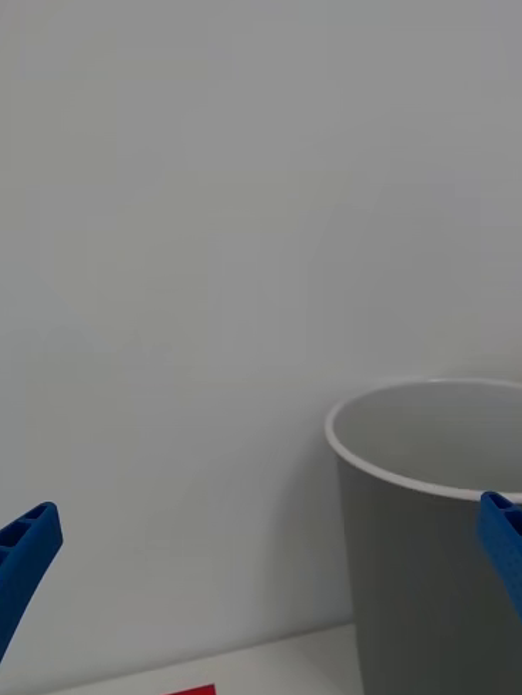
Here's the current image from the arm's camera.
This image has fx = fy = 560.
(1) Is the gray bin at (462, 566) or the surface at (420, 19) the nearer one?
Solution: The gray bin at (462, 566) is closest.
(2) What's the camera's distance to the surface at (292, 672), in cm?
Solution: Approximately 47.5 centimeters.
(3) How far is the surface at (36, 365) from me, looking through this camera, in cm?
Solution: About 41.0 centimeters.
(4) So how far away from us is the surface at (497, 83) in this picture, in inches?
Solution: The camera is 17.5 inches from the surface at (497, 83).
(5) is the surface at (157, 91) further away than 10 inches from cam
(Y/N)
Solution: Y
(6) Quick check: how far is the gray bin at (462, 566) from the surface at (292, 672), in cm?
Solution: Around 24.0 centimeters.
